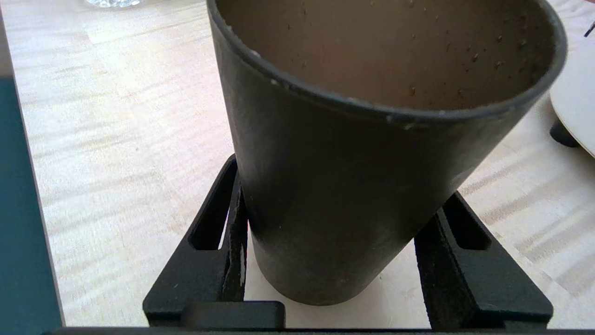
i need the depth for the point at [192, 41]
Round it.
26 cm
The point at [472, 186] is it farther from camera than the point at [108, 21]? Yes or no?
No
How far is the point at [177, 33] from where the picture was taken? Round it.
27 cm
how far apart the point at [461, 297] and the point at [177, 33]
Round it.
29 cm
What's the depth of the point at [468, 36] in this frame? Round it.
8 cm
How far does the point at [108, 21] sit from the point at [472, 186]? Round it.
33 cm
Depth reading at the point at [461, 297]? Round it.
7 cm
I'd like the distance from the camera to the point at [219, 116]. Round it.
21 cm
